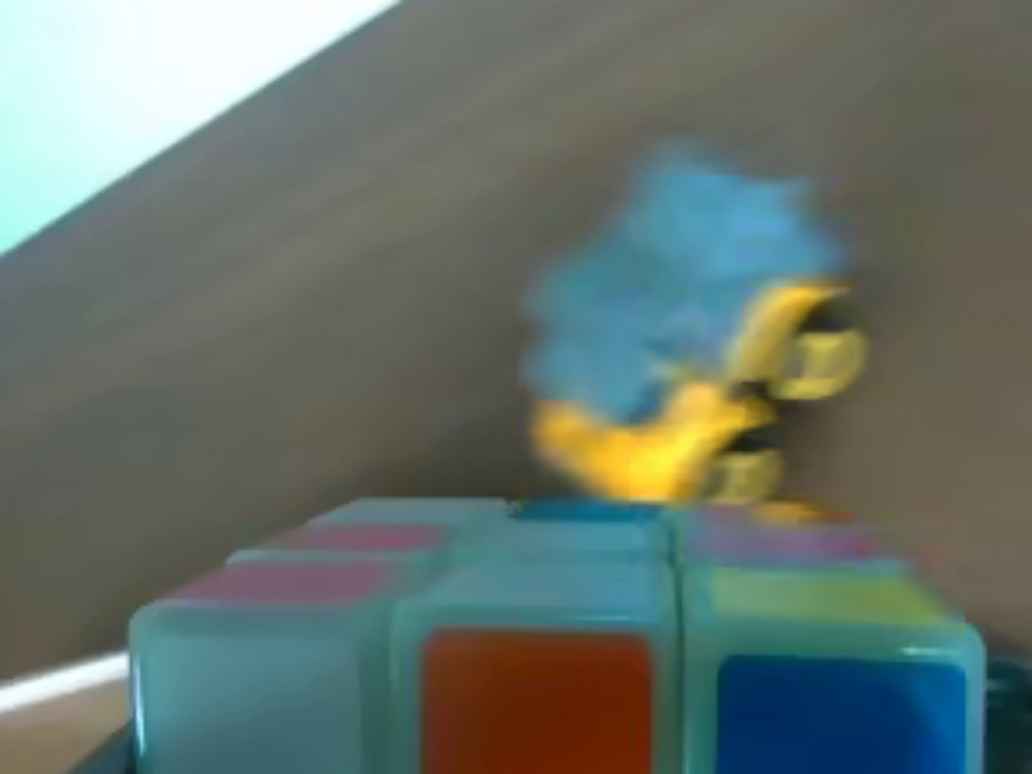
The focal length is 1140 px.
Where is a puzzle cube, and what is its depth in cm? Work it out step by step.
Pixel: (834, 667)
Edges: (687, 738), (981, 738)
Size in the image = 981 − 687 = 294 px
Physical size ≈ 1.8 cm
Distance = focal length × physical size / size in the image = 1140 × 1.8 / 294 = 7.0 cm
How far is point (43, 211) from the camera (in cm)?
70.6
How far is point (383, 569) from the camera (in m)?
0.09
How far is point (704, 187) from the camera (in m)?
0.32
